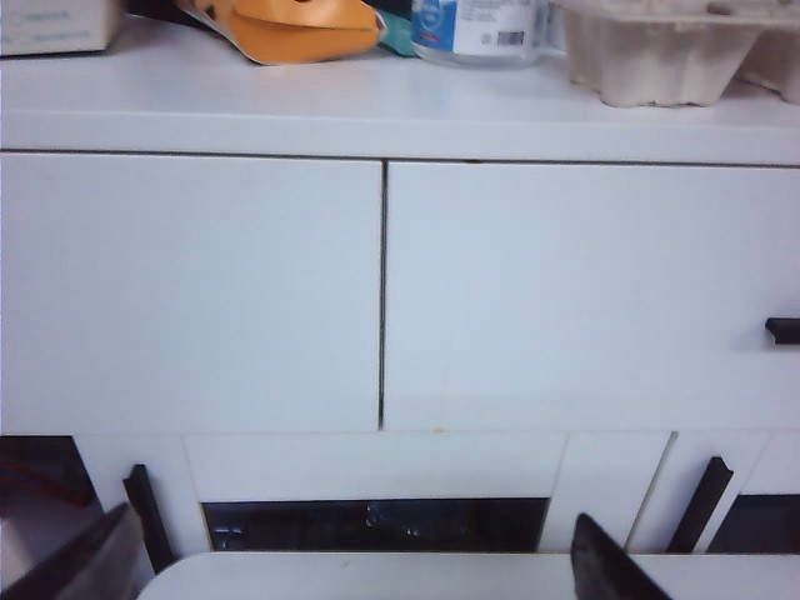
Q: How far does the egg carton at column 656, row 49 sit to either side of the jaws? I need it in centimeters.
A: For the egg carton at column 656, row 49: 12.1 cm right.
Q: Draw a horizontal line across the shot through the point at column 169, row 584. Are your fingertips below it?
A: No.
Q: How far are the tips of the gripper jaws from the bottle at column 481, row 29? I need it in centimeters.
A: It measures 30.4 cm.
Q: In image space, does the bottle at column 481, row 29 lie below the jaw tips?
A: No.
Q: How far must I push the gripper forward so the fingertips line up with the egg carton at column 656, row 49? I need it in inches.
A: Still 9.1 in.
